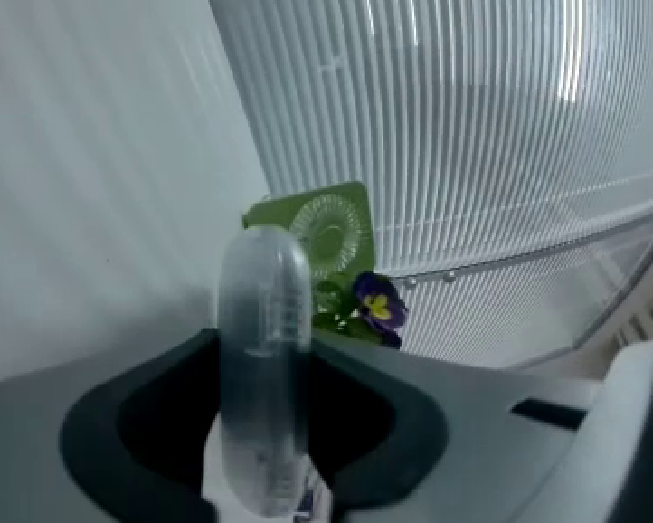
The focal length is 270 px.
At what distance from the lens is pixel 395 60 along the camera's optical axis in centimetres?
34.0

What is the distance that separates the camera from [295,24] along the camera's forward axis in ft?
0.922

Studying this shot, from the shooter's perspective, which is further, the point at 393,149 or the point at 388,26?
the point at 393,149

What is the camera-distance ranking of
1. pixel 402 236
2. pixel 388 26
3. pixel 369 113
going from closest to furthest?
pixel 388 26
pixel 369 113
pixel 402 236

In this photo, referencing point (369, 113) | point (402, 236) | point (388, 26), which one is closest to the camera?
point (388, 26)

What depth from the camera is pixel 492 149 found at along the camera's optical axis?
48.0 centimetres

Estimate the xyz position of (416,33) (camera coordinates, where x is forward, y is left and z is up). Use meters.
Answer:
(0.313, -0.151, 0.310)

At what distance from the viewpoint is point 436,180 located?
518 millimetres

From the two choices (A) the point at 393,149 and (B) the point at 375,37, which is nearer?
(B) the point at 375,37

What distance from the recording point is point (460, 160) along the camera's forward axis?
19.29 inches

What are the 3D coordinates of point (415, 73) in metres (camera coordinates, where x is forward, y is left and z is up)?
(0.358, -0.150, 0.272)

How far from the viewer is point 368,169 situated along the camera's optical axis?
0.480 metres

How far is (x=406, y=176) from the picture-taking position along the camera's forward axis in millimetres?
501

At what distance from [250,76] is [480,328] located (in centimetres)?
111.9

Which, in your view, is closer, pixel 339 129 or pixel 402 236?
pixel 339 129

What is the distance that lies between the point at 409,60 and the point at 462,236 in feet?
1.396

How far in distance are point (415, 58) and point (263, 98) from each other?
23.9 centimetres

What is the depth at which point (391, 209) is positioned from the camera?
55.9 cm

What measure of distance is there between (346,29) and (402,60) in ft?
0.316

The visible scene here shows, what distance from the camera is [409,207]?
0.561m

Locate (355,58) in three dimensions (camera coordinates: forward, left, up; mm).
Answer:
(331, -57, 282)

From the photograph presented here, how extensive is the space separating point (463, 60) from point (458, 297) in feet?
2.190

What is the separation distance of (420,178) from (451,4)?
297mm
